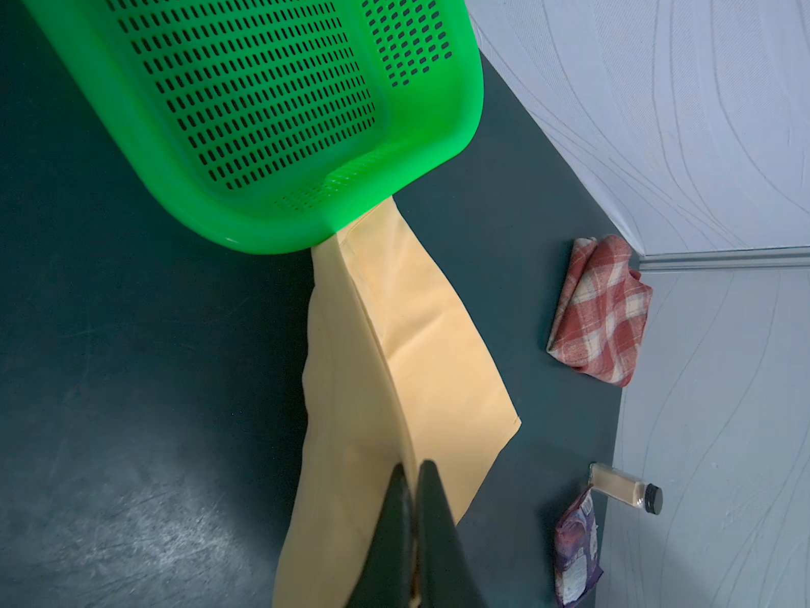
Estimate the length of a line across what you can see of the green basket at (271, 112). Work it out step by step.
Real size ≈ 24.4 cm
Edges: (104, 124), (477, 124)
Size in the image = 477 − 104 = 373 px
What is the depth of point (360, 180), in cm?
23.4
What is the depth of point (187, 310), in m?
0.244
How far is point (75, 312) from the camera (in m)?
0.208
